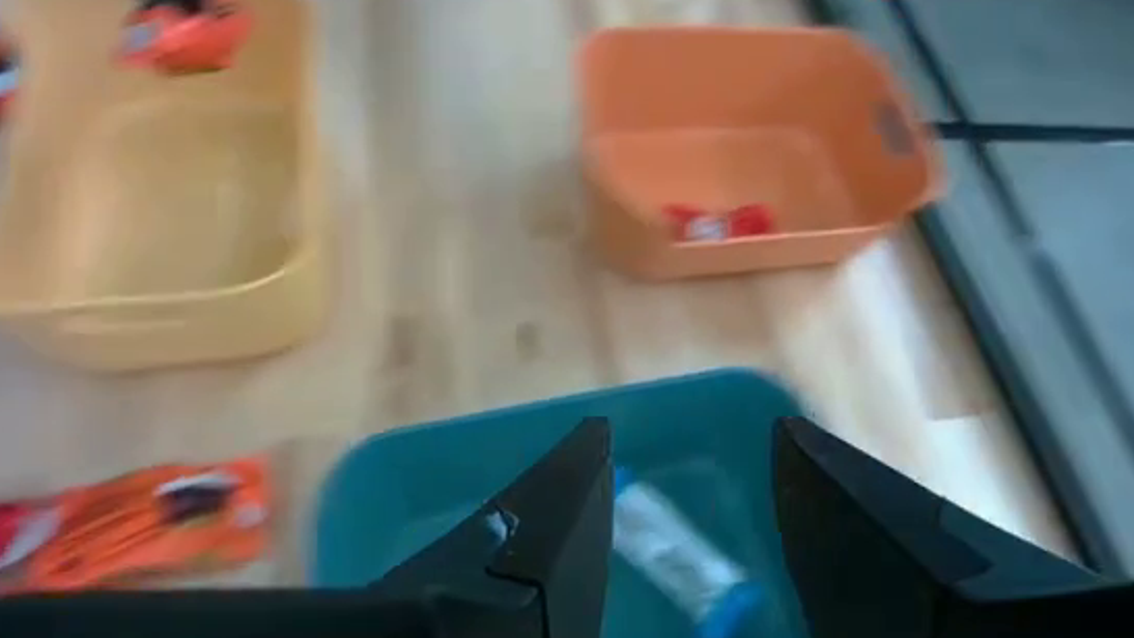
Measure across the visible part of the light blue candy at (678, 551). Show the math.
Physical span: about 3.3 cm
Opposite edges: (649, 581), (700, 530)
Span in the image = sqrt((700 - 649)^2 + (581 - 530)^2) = 72 px
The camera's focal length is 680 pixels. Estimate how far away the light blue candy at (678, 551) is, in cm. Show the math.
Distance = focal length * physical span / span in the image = 680 * 3.3 / 72 = 31.2 cm
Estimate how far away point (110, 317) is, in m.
0.268
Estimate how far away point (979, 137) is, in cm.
184.4
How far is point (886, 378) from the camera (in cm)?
40.5
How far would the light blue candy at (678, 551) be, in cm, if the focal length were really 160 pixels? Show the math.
Distance = focal length * physical span / span in the image = 160 * 3.3 / 72 = 7.3 cm
